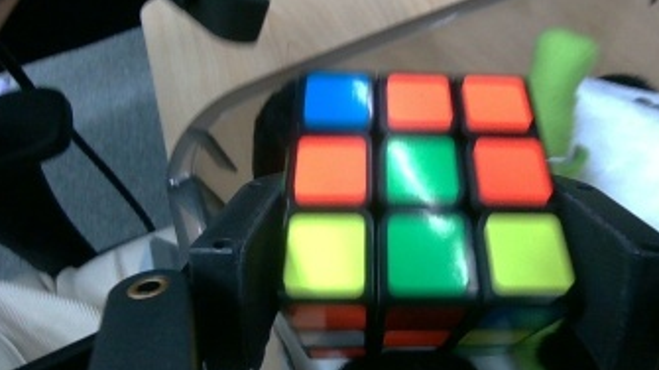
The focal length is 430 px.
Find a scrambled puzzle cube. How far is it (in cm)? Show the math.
Location: (427, 264)
Opposite edges: (288, 213), (557, 213)
Apparent size = 557 - 288 = 269 px
Actual size ≈ 5.1 cm
Distance = focal length × actual size / apparent size = 430 × 5.1 / 269 = 8.2 cm
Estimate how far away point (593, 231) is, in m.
0.07
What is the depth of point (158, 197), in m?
1.10
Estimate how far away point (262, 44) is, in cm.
38.7
